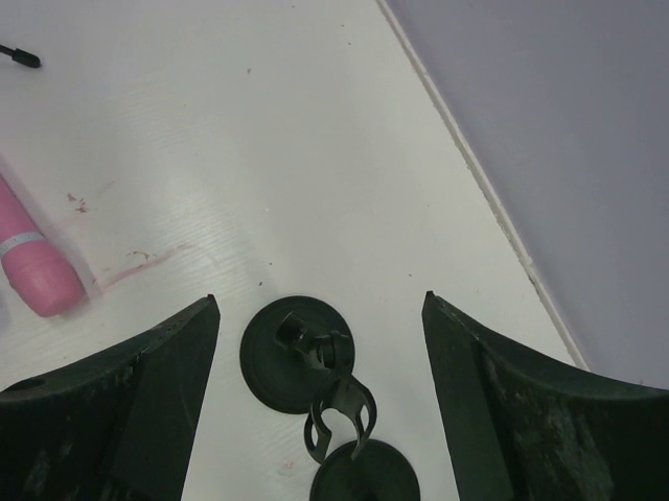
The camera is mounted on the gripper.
[INFO] viewer distance to pixel (630, 122): 341 millimetres
[INFO] viewer distance to pixel (224, 67): 468 millimetres
[INFO] viewer distance to pixel (533, 129): 431 millimetres
[INFO] viewer distance to pixel (111, 50): 443 millimetres
[INFO] viewer distance to pixel (21, 361): 364 millimetres
[INFO] viewer distance to pixel (511, 188): 498 millimetres
[INFO] pixel (192, 119) z distance from camera: 447 millimetres
